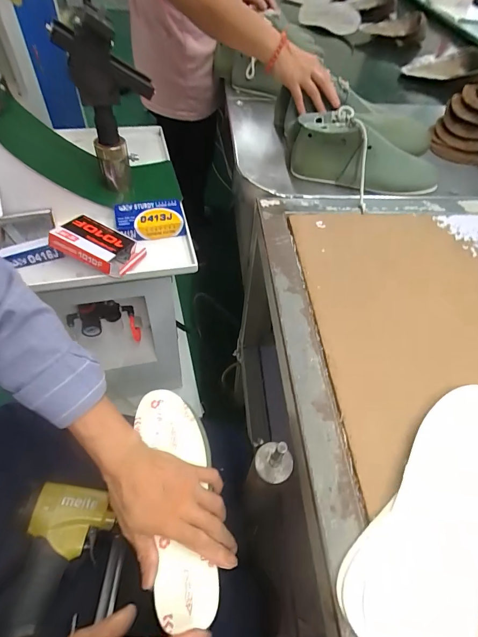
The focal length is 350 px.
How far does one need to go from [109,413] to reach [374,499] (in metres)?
0.280

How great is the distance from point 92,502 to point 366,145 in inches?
25.11

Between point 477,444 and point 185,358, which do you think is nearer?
point 477,444

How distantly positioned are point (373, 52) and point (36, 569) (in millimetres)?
1650

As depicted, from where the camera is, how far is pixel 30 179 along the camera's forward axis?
55.5 centimetres

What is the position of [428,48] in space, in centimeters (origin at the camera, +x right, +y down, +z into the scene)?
(68.1, -97.1, 125.2)

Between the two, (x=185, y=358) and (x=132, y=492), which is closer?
(x=132, y=492)

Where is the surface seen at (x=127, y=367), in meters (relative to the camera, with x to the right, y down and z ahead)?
(-0.282, 0.122, 0.878)

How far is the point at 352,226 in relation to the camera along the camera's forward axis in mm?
531

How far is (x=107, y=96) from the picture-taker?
522mm

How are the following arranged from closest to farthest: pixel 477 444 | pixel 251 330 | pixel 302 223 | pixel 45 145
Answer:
pixel 477 444 → pixel 302 223 → pixel 45 145 → pixel 251 330

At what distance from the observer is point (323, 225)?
0.530 m

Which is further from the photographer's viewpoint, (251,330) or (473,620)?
(251,330)

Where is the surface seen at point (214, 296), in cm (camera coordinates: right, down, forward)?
(-8.1, -7.1, 113.4)

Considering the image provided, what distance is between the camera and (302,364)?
0.381 metres

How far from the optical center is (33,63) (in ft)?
3.883

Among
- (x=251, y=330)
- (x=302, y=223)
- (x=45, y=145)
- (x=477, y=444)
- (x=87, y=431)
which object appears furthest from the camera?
(x=251, y=330)

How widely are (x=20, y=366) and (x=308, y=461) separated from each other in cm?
29.6

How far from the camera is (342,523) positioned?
0.946ft

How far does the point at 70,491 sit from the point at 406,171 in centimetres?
69.7

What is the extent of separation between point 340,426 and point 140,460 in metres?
0.218

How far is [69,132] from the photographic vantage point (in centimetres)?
84.6

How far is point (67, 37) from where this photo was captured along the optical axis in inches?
19.38
